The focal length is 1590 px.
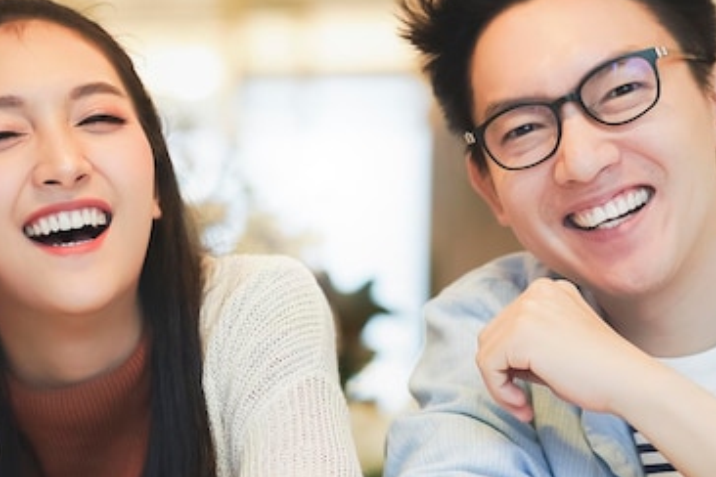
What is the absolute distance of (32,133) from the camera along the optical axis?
1.56m

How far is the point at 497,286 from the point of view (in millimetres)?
1617

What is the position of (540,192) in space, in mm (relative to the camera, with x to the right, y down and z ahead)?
(169, -43, 1466)

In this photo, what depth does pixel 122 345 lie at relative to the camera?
1676mm

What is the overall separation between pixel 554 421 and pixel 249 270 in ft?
1.16

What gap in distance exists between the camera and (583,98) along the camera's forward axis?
4.74 ft

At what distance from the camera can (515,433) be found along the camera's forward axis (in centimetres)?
148

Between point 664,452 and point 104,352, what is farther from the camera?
point 104,352

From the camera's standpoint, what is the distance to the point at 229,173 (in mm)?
3231

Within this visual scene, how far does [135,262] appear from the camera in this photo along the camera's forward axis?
5.13ft

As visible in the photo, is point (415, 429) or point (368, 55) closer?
point (415, 429)

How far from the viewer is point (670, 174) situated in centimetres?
146

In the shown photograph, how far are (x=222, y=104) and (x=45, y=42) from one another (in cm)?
327

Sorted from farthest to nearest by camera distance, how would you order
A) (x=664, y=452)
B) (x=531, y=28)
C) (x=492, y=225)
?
(x=492, y=225)
(x=531, y=28)
(x=664, y=452)

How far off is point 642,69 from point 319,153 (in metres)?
3.45

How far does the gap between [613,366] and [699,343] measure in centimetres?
30

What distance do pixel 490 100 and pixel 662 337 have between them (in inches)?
11.4

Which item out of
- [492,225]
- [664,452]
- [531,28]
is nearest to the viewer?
[664,452]

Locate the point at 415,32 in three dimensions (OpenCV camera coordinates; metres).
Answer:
(0.06, -0.21, 1.65)

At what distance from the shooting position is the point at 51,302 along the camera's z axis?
1.52 m

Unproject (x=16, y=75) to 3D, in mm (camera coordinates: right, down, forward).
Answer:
(-334, -160, 1574)

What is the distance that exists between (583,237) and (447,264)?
3.32 metres

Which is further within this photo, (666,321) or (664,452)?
(666,321)
